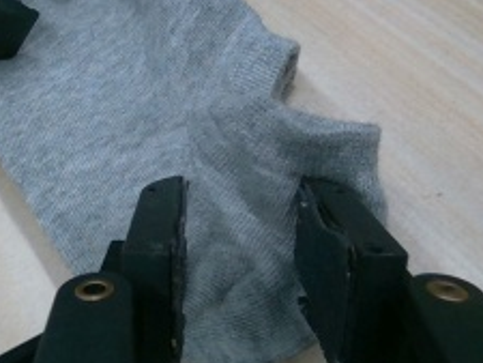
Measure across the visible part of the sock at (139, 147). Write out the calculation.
True size ≈ 7.1 cm
Edge pixels: (54, 242), (259, 16)
Size in the image = √((259 - 54)² + (242 - 16)²) = 305 px
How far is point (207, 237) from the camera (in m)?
0.10
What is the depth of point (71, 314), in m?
0.06
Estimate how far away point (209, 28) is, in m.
0.11
